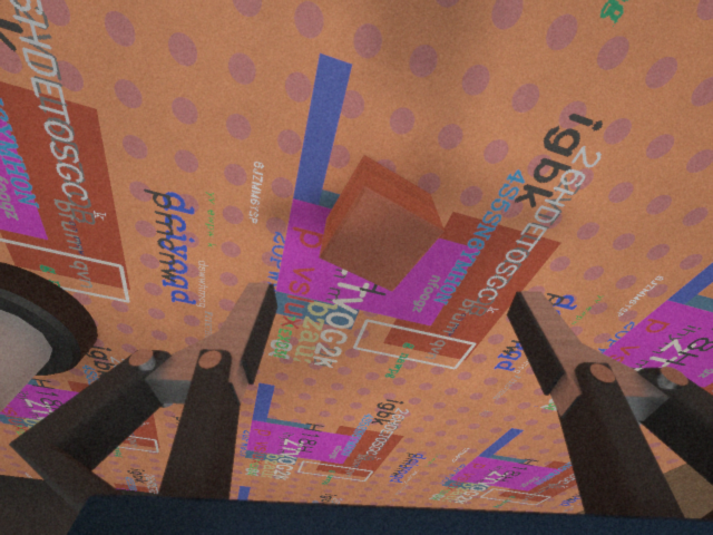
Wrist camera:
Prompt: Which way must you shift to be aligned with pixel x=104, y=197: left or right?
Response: Relative to my fingers, pixel x=104, y=197 is on my left.

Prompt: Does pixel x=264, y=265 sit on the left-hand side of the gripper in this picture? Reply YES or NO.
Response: YES

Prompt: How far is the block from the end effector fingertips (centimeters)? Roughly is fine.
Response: Measured at the fingertips, my distance to the block is 4 centimetres.

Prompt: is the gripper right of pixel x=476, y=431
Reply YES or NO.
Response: NO

